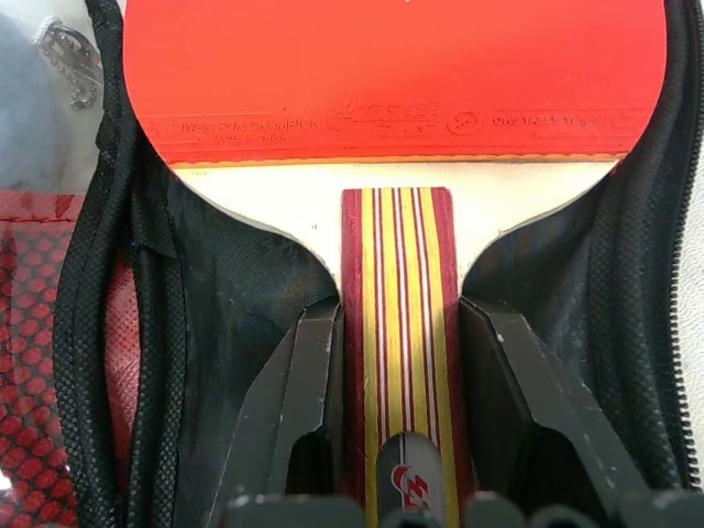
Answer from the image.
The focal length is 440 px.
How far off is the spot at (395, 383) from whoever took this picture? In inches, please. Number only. 3.2
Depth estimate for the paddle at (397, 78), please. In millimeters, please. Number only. 105
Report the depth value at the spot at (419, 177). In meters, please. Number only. 0.101
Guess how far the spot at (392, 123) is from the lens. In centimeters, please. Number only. 10.4
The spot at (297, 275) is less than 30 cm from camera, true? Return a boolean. True
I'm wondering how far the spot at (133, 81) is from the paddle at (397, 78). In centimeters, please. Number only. 6.5
